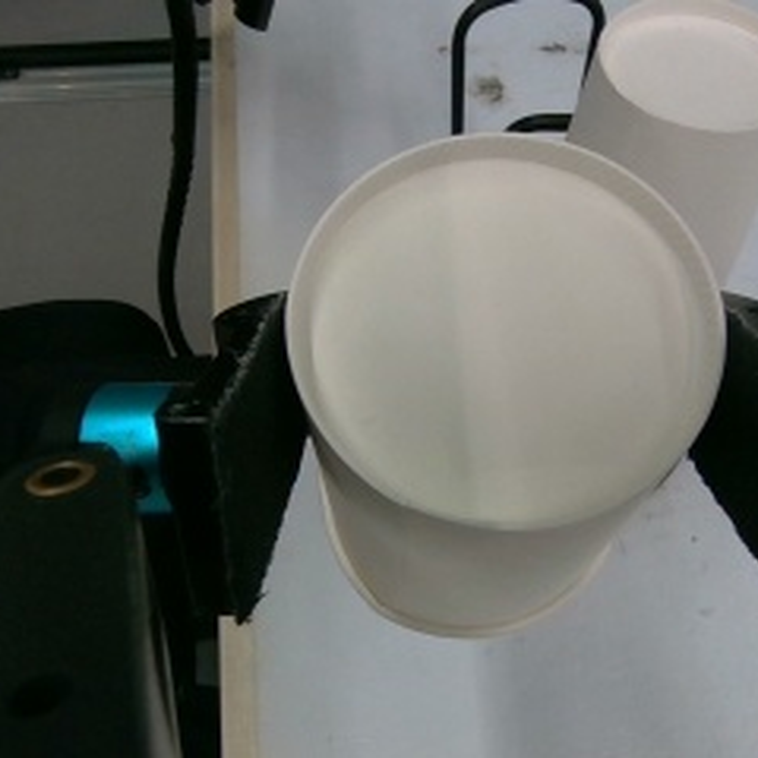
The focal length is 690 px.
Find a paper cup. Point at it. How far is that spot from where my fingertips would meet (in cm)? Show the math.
Where the fingertips would meet: at (492, 418), depth ~ 11.2 cm
Paper cup: at (506, 307), depth ~ 10.0 cm
Forward = object depth - fingertip depth = 10.0 - 11.2 = -1.2 cm
Right of the fingertips ~ 0.1 cm
Down from the fingertips ~ -1.7 cm
Total distance = sqrt(forward**2 + right**2 + down**2) = sqrt((-1.2)**2 + 0.1**2 + (-1.7)**2) = 2.1 cm
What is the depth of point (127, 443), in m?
0.081
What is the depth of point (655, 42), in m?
0.178
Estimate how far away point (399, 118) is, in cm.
44.5
